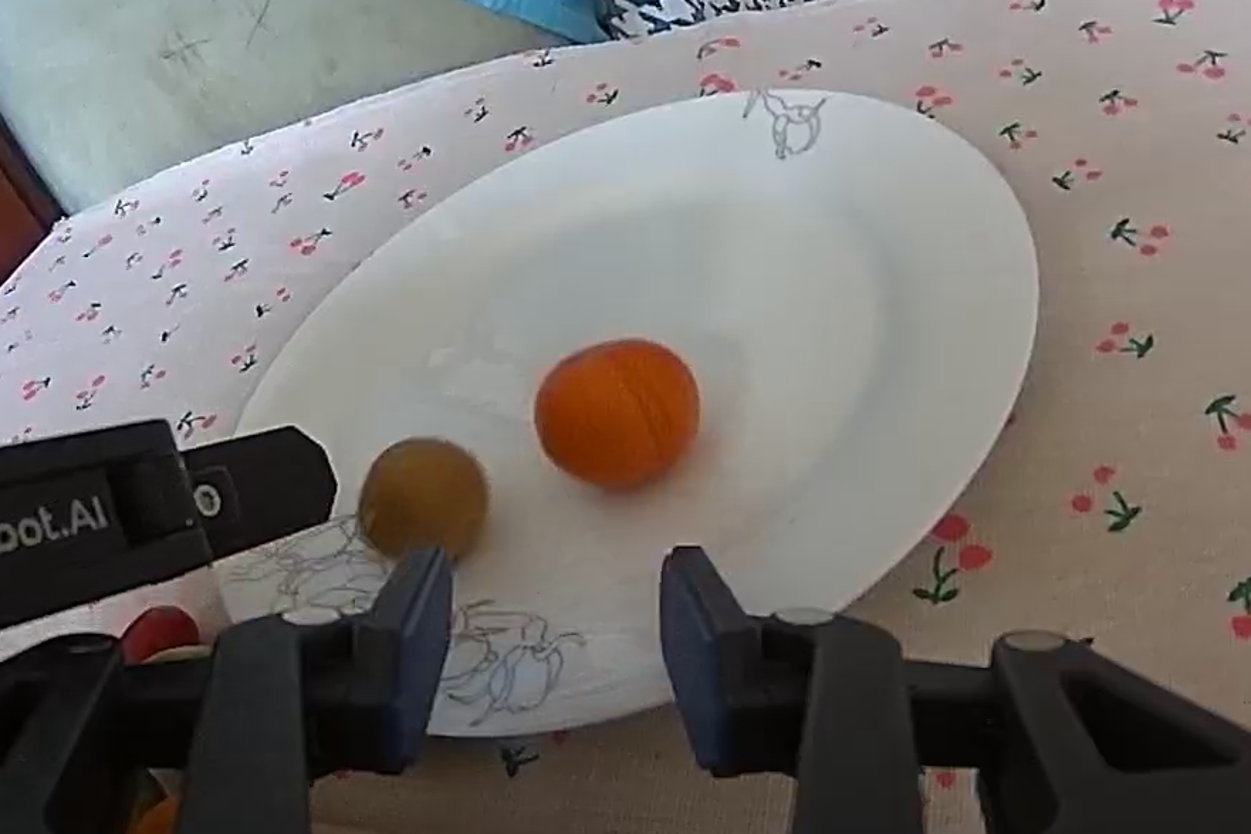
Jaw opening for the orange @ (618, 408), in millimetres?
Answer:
33
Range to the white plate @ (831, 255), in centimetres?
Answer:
24.2
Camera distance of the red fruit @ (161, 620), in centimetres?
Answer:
23.0
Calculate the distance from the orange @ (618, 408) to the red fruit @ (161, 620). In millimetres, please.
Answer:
119
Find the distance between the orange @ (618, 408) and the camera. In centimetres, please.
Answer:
20.7
